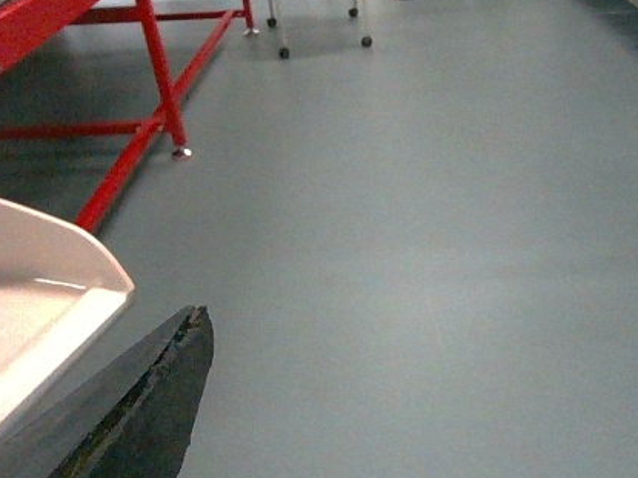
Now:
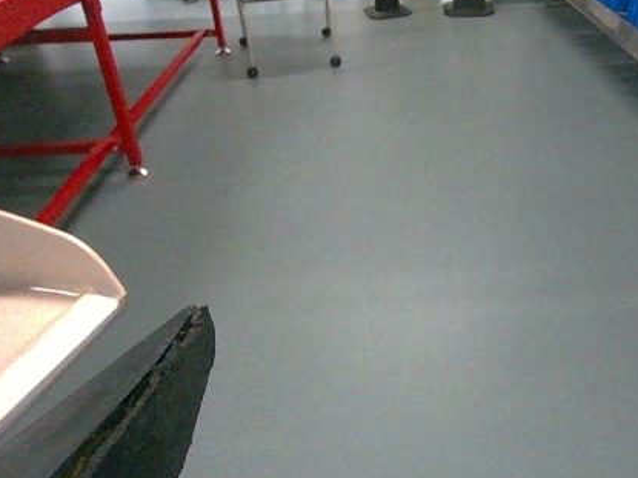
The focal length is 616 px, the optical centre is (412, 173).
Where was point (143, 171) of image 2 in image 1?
[187, 151]
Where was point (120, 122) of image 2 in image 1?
[165, 102]
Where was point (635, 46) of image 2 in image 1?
out of view
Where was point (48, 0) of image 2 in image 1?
out of view
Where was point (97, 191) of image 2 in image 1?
[142, 171]
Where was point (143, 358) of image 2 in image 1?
on the gripper
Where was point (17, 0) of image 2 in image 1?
out of view
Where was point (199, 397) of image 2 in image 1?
on the gripper
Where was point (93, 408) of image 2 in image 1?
on the gripper
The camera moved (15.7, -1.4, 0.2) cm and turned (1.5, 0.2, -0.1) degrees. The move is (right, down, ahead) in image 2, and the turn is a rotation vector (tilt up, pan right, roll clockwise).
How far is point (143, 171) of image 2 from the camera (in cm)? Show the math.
Match in image 1: (187, 151)
Lens distortion: small
With the camera's turn undone = (187, 151) rotated by (-1.5, -0.2, 0.1) degrees = (185, 167)
Parallax in x = 185 − 143 = 42 px
Pixels from centre = 185 − 412 = -227 px
Depth = (focal length × move right − pixels from centre × move ahead) / parallax = (616 × 15.7 − (-227) × 0.2) / 42 = (9671.2 − (-45.4)) / 42 = 9716.6 / 42 = 231.3 cm
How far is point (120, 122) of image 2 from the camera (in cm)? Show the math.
Match in image 1: (165, 102)
Lens distortion: small
With the camera's turn undone = (165, 102) rotated by (-1.5, -0.2, 0.1) degrees = (163, 118)
Parallax in x = 163 − 120 = 43 px
Pixels from centre = 163 − 412 = -249 px
Depth = (focal length × move right − pixels from centre × move ahead) / parallax = (616 × 15.7 − (-249) × 0.2) / 43 = (9671.2 − (-49.8)) / 43 = 9721 / 43 = 226.1 cm
